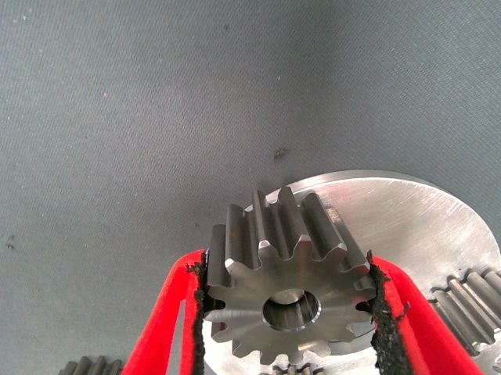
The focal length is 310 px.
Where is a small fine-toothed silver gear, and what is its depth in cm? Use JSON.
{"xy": [287, 273], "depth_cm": 7.8}
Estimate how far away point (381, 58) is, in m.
0.099
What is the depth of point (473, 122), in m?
0.110
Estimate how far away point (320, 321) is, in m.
0.087
